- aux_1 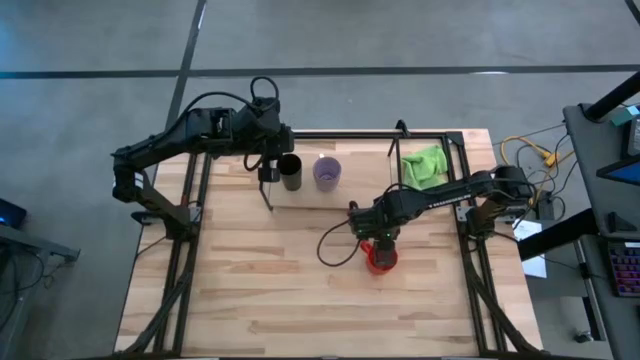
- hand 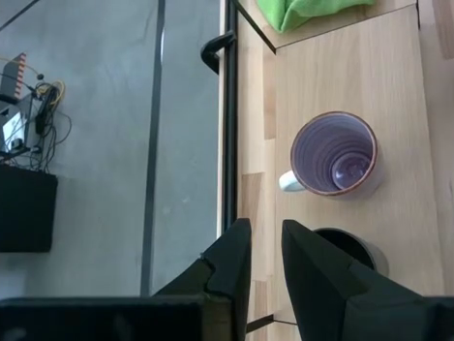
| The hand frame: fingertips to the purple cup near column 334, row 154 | 30 cm |
